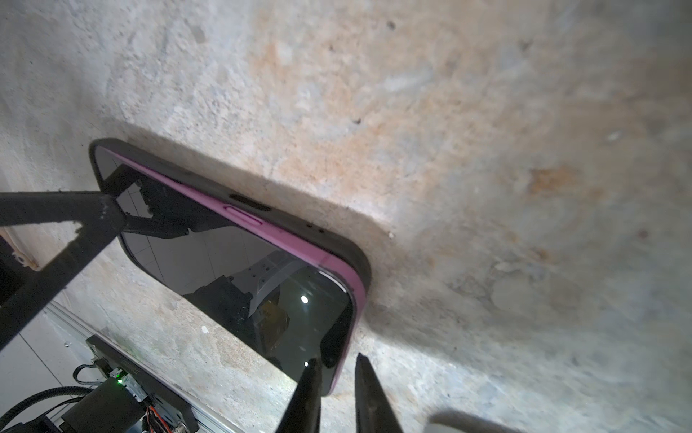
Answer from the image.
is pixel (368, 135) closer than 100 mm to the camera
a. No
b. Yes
b
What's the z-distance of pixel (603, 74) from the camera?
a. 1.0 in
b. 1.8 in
b
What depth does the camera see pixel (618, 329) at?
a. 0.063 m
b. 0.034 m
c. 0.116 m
a
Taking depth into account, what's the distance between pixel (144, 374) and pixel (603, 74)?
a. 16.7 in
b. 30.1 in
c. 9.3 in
a
